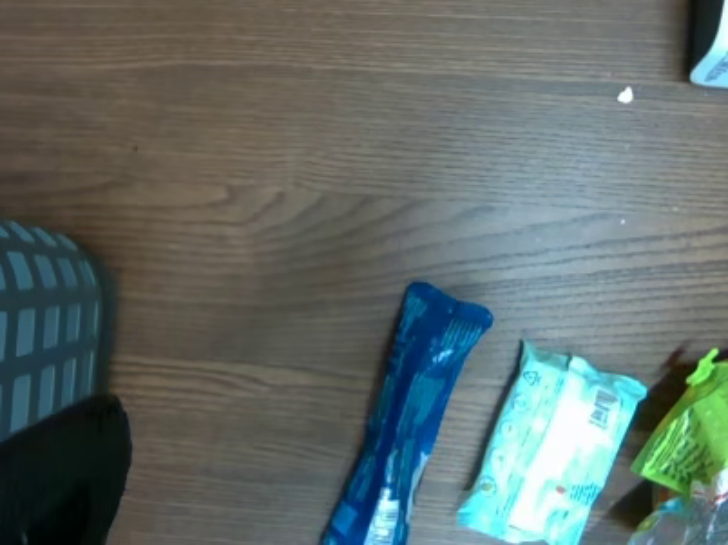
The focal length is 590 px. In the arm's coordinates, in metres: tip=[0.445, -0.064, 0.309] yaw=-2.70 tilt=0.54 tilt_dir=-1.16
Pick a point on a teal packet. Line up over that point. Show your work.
Teal packet: at (569, 406)
Spot straight below the gripper: (422, 310)
Gap right in the image ≈ 0.094 m
Gap up in the image ≈ -0.060 m
Image right, in the arm's axes = (cos(yaw), sin(yaw)) = (cos(-2.70), sin(-2.70)) = (-0.904, -0.427)
Image up, in the arm's axes = (-sin(yaw), cos(yaw)) = (0.427, -0.904)
Move = gap right · image right + gap up · image up = 0.094 · (-0.904, -0.427) + (-0.060) · (0.427, -0.904) = (-0.111, 0.014) m
Goal = tip + move = (0.445, -0.064) + (-0.111, 0.014) = (0.334, -0.050) m
Length of the move = √((-0.111)² + 0.014²) = 0.112 m
Lined up to begin with (within 0.02 m)? 0.112 ≥ 0.02, so no
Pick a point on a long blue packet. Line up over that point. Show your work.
Long blue packet: at (446, 325)
Spot straight below the gripper: (422, 310)
Gap right in the image ≈ 0.016 m
Gap up in the image ≈ -0.009 m
Image right, in the arm's axes = (cos(yaw), sin(yaw)) = (cos(-2.70), sin(-2.70)) = (-0.904, -0.427)
Image up, in the arm's axes = (-sin(yaw), cos(yaw)) = (0.427, -0.904)
Move = gap right · image right + gap up · image up = 0.016 · (-0.904, -0.427) + (-0.009) · (0.427, -0.904) = (-0.018, 0.001) m
Goal = tip + move = (0.445, -0.064) + (-0.018, 0.001) = (0.427, -0.063) m
Length of the move = √((-0.018)² + 0.001²) = 0.018 m
Lined up to begin with (within 0.02 m)? 0.018 < 0.02, so yes
